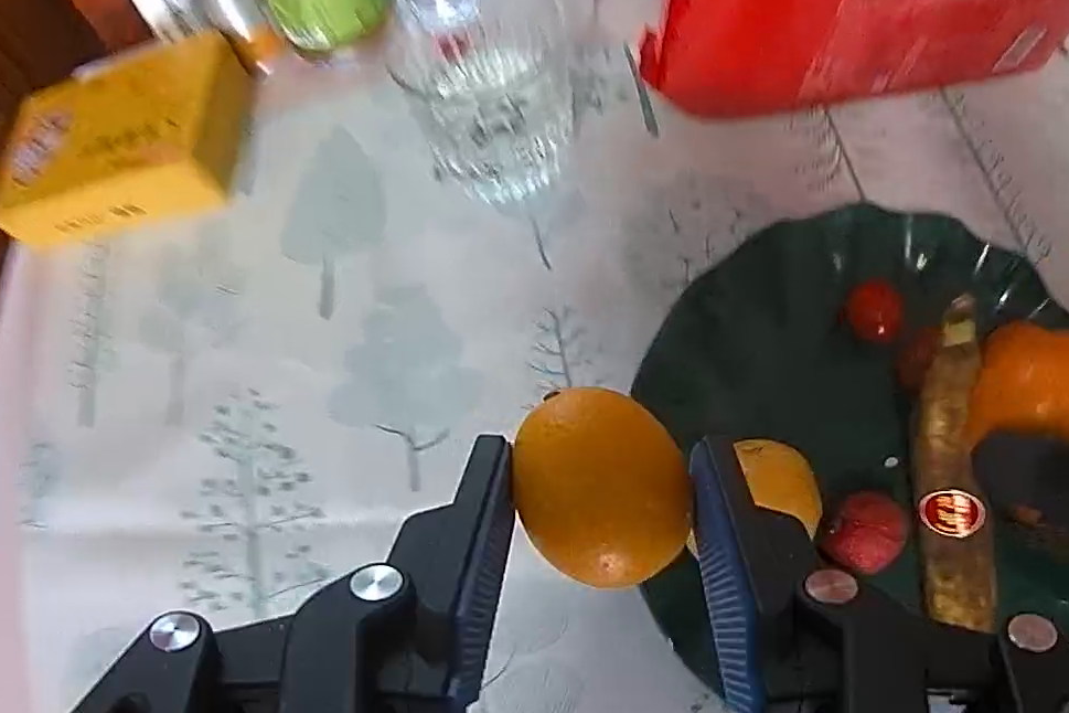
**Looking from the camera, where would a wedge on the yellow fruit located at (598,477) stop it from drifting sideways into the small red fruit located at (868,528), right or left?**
right

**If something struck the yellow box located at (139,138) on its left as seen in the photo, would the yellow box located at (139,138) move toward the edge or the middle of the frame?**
the middle

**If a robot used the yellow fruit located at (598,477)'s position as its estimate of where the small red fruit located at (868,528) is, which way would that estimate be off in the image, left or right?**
left

